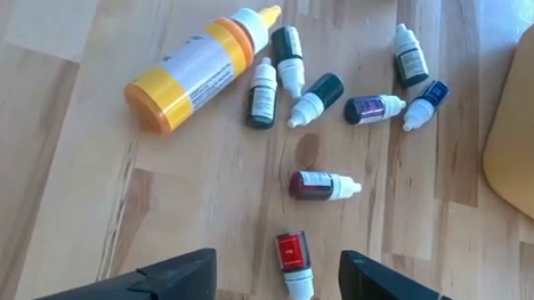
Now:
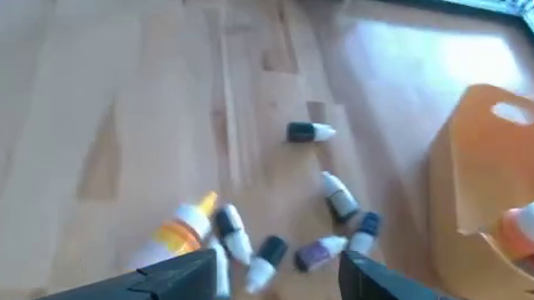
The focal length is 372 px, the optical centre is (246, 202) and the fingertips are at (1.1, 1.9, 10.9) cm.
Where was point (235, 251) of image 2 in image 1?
[286, 79]
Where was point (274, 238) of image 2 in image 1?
[332, 78]
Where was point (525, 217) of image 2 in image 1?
out of view
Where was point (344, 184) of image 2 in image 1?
[419, 43]
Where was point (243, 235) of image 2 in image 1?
[299, 65]
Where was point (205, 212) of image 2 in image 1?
[267, 23]
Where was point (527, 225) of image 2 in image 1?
out of view
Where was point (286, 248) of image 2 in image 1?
[342, 92]
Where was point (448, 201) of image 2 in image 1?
out of view
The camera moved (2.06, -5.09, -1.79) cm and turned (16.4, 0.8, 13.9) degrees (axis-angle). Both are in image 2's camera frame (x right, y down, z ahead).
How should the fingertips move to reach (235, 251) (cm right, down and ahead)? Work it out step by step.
In image 1: (286, 79)
Lens distortion: small
With the camera's turn undone = (286, 79) rotated by (-16.4, -0.8, -13.9) degrees = (262, 184)
Shift in y = 184 − 251 = -67 px
Pixels from centre = 184 − 202 = -18 px
Depth = (focal length × move down − pixels from centre × move ahead) / shift = (372 × (-5.09) − (-18) × (-1.79)) / (-67) = (-1893.48 − 32.22) / (-67) = -1925.7 / (-67) = 28.7 cm
Right of the camera = (x − centre x) × depth / focal length = (235 − 246) × 28.7 / 372 = -0.8 cm
Down from the camera = (y − centre y) × depth / focal length = (251 − 202) × 28.7 / 372 = 3.8 cm
Offset = (right, down, depth) − fingertips = (-0.8, 3.8, 28.7) − (1.1, 1.9, 10.9) = (-1.9, 1.9, 17.8) cm
Would closing now pinch that exact spot? no
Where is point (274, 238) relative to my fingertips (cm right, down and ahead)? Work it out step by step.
In image 1: (332, 78)
Lens distortion: small
With the camera's turn undone = (332, 78) rotated by (-16.4, -0.8, -13.9) degrees = (304, 173)
Shift in y = 173 − 238 = -65 px
Pixels from centre = 173 − 202 = -29 px
Depth = (focal length × move down − pixels from centre × move ahead) / shift = (372 × (-5.09) − (-29) × (-1.79)) / (-65) = (-1893.48 − 51.91) / (-65) = -1945.39 / (-65) = 29.9 cm
Right of the camera = (x − centre x) × depth / focal length = (274 − 246) × 29.9 / 372 = 2.3 cm
Down from the camera = (y − centre y) × depth / focal length = (238 − 202) × 29.9 / 372 = 2.9 cm
Offset = (right, down, depth) − fingertips = (2.3, 2.9, 29.9) − (1.1, 1.9, 10.9) = (1.2, 1.0, 19.0) cm
Would closing now pinch that exact spot? no
